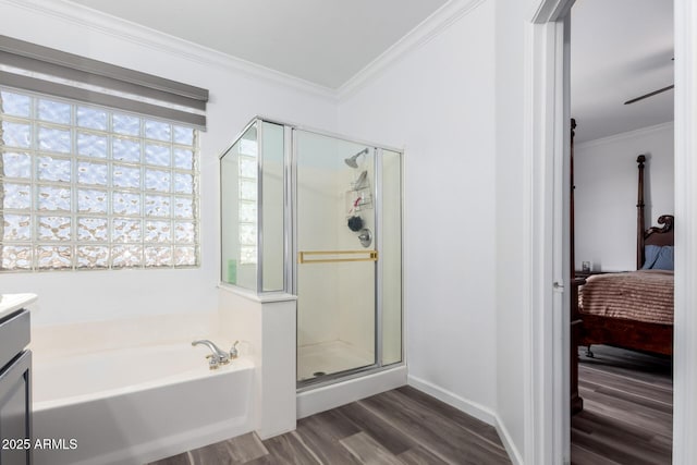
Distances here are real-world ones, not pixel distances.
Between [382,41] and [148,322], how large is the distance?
2.69 m

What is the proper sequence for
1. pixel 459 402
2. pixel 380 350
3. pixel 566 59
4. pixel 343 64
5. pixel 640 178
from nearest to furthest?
pixel 566 59 → pixel 459 402 → pixel 380 350 → pixel 343 64 → pixel 640 178

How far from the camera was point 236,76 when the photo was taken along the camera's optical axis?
9.38 ft

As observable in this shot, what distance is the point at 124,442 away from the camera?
1.57m

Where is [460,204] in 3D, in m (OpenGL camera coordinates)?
(0.70, 0.18, -2.14)

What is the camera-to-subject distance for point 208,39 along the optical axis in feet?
8.41

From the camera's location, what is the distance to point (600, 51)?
254cm

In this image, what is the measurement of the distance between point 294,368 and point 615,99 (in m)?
3.85

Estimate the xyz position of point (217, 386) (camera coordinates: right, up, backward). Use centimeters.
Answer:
(-69, -81, -180)

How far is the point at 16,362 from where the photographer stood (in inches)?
40.0

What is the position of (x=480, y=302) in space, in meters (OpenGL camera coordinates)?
(0.78, -0.41, -2.01)

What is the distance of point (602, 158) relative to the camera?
15.0 feet

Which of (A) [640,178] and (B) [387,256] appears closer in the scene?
(B) [387,256]

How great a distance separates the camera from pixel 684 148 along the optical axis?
61cm

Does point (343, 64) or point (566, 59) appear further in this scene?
point (343, 64)

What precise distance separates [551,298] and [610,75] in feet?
8.55

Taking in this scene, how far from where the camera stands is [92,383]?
2059mm

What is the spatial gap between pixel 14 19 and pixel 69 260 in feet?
4.99

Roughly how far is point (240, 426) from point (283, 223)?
1.14 metres

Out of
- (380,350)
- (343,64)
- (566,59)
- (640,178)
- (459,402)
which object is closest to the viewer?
(566,59)

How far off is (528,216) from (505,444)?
3.74ft

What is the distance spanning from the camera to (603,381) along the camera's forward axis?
2.52m

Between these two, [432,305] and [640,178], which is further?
[640,178]
